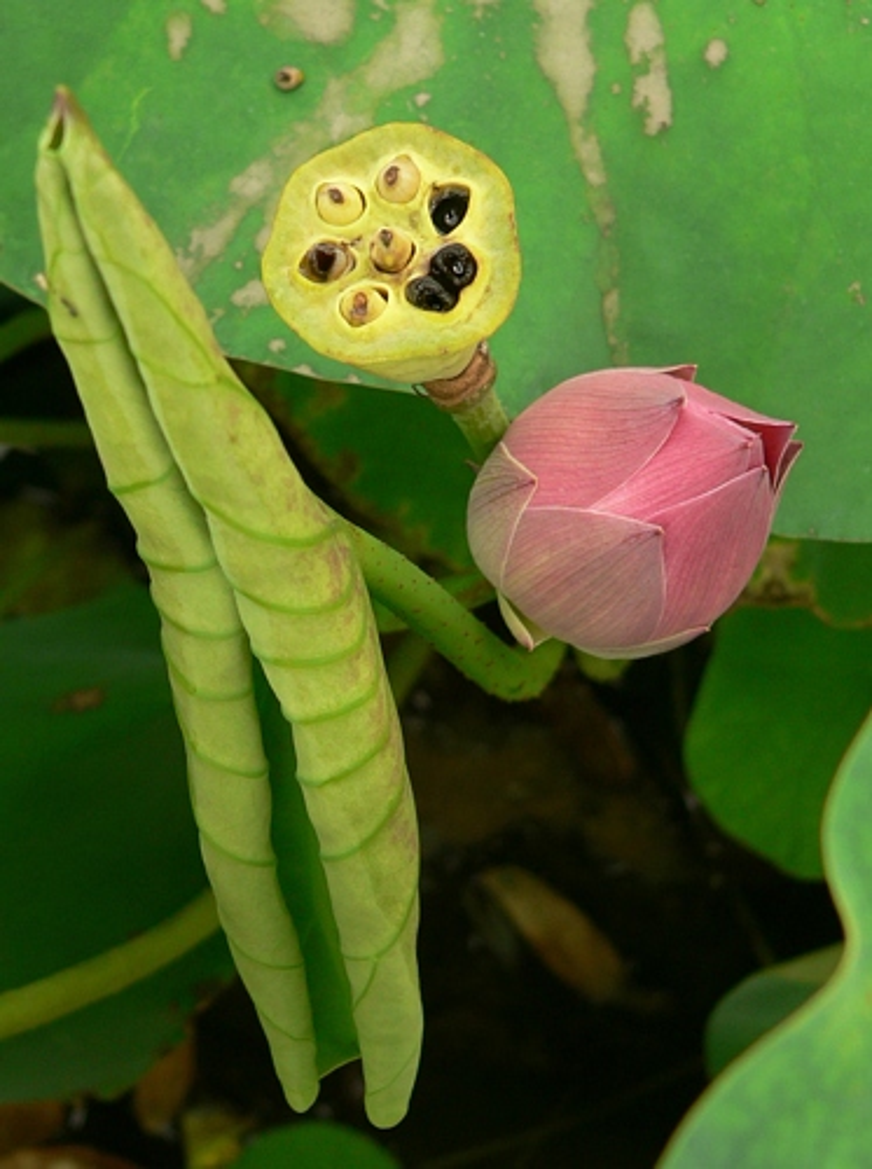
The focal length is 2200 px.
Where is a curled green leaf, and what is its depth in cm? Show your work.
Position in the image: (237, 611)
Opposite edges: (61, 92), (398, 1116)
Size in the image = √((398 - 61)² + (1116 - 92)²) = 1078 px
Real size ≈ 26.4 cm
Depth = focal length × real size / size in the image = 2200 × 26.4 / 1078 = 53.9 cm
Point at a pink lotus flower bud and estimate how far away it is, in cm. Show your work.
Position in the image: (627, 510)
Opposite edges: (492, 583), (793, 424)
Size in the image = √((793 - 492)² + (583 - 424)²) = 340 px
Real size ≈ 9.2 cm
Depth = focal length × real size / size in the image = 2200 × 9.2 / 340 = 59.5 cm
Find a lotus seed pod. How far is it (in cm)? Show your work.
Position in the image: (396, 253)
Opposite edges: (295, 330), (501, 171)
Size in the image = √((501 - 295)² + (330 - 171)²) = 260 px
Real size ≈ 6.8 cm
Depth = focal length × real size / size in the image = 2200 × 6.8 / 260 = 57.5 cm
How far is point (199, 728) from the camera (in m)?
0.56
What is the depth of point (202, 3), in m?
0.64
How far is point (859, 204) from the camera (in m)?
0.65
